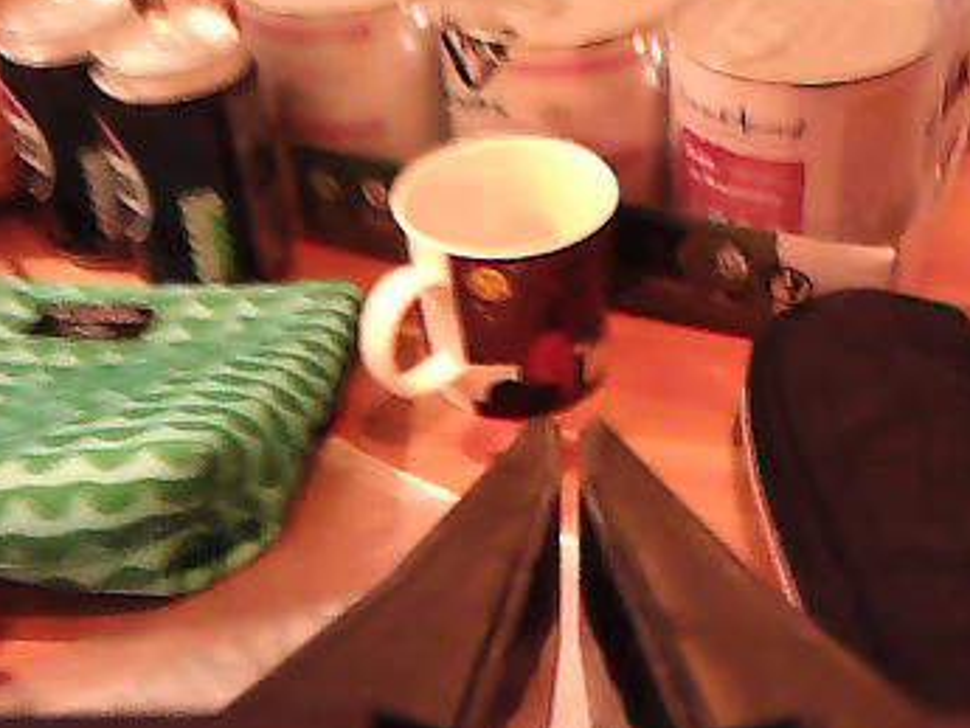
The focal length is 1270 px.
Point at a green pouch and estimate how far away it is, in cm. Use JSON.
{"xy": [82, 459], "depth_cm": 39.3}
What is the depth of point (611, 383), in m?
0.49
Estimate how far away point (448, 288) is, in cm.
44.6
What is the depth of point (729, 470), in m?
0.45
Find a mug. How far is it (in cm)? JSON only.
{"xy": [507, 215], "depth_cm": 49.5}
